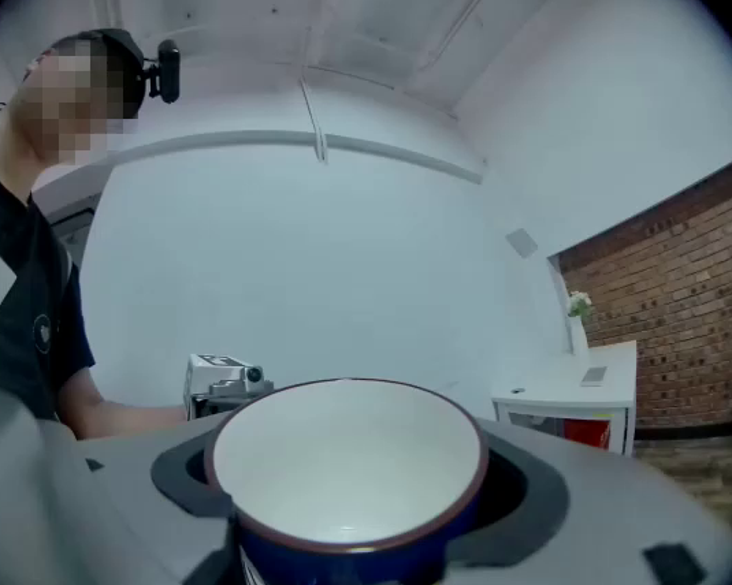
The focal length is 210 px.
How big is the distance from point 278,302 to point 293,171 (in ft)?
1.836

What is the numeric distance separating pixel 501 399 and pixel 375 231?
886 millimetres

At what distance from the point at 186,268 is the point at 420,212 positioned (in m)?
0.988

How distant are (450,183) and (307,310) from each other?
117.2 cm

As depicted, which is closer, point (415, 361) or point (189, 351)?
point (189, 351)

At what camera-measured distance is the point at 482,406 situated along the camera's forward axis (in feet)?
2.519

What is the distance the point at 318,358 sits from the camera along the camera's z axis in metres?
0.584

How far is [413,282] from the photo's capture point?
0.815 m

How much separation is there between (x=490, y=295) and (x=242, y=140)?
1391 mm

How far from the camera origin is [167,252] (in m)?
0.494

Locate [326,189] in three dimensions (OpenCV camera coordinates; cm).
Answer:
(-15.7, -42.4, 79.0)

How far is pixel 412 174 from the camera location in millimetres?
1054

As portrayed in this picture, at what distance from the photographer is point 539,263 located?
1136 millimetres

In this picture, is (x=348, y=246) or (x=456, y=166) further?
(x=456, y=166)

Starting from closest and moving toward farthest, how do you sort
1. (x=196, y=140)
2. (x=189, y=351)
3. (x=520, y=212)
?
(x=189, y=351) → (x=196, y=140) → (x=520, y=212)

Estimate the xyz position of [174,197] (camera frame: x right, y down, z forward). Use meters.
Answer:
(-0.687, -0.361, 0.544)

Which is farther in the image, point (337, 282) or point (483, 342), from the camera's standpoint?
point (483, 342)

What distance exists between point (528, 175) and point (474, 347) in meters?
1.247

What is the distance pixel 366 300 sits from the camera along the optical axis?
70.6 cm

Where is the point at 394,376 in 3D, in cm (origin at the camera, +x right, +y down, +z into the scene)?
(9.9, 28.1, 65.7)

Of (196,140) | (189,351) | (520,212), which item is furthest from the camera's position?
(520,212)

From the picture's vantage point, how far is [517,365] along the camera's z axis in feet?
3.080

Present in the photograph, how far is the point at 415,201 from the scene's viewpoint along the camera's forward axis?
3.224ft
